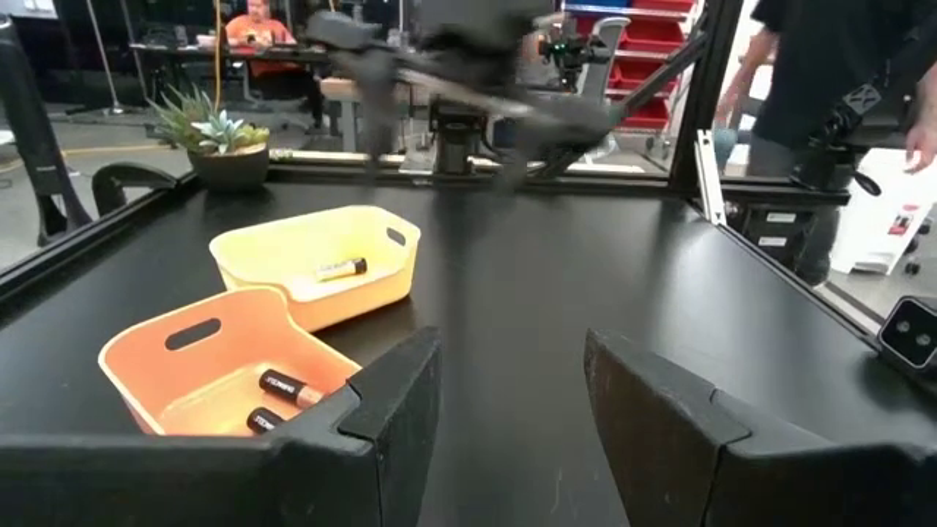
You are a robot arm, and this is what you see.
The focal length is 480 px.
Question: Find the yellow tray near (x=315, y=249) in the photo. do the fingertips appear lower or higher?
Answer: Lower.

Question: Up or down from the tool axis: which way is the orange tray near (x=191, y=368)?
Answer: Down.

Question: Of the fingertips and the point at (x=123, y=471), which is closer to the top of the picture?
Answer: The fingertips.

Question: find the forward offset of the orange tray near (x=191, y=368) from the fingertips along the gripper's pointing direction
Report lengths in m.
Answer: 0.158 meters.

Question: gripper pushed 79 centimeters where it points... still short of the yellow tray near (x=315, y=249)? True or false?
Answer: False.

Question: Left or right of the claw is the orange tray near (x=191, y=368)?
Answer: Left.

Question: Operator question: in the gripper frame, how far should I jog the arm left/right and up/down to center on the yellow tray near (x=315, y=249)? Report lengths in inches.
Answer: Left 6.3 inches and down 3.2 inches.

